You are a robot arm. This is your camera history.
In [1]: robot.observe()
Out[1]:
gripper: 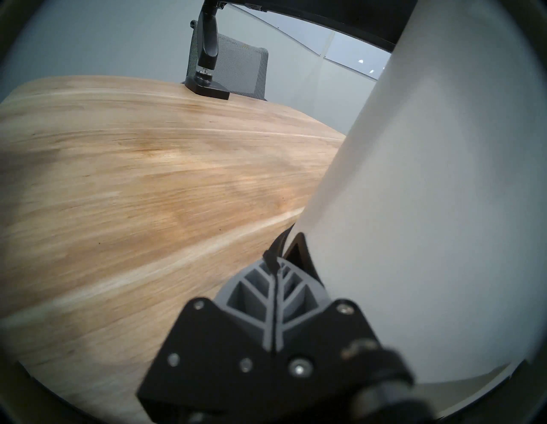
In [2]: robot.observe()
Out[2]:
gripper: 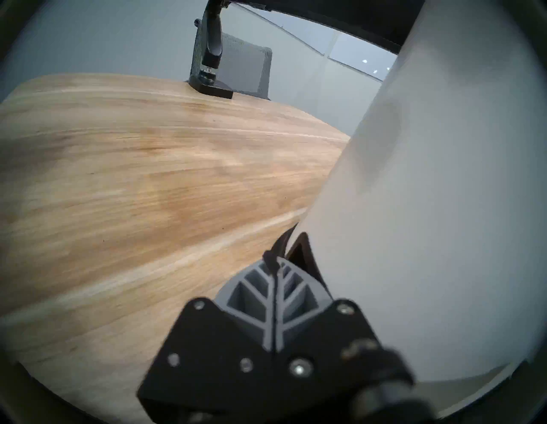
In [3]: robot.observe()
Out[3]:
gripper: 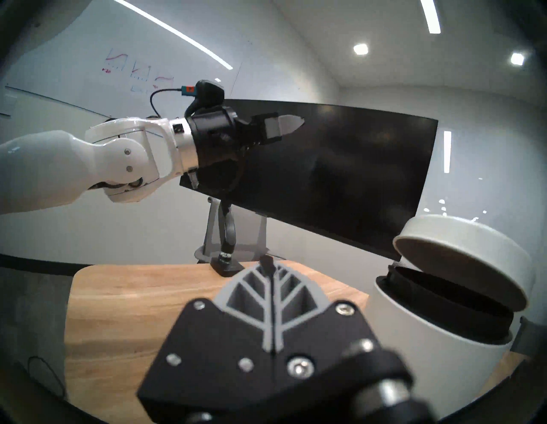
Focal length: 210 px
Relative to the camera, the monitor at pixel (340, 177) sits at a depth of 55 centimetres.
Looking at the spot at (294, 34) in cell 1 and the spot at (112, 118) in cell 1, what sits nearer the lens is the spot at (112, 118) in cell 1.
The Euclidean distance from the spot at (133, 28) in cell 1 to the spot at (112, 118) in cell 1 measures 152 centimetres.
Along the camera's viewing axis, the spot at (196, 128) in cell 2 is 29 centimetres out.
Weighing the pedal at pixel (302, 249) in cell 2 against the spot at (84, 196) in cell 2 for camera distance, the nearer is the pedal at pixel (302, 249) in cell 2.
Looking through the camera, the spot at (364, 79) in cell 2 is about 224 centimetres away.
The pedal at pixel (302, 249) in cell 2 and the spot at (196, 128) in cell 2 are 26 centimetres apart.
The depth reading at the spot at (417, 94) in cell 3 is 242 centimetres.
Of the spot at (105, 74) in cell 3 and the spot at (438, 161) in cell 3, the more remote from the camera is the spot at (438, 161) in cell 3.
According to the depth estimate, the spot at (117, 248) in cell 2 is 11 centimetres from the camera.
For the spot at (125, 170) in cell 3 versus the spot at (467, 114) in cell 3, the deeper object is the spot at (467, 114) in cell 3.
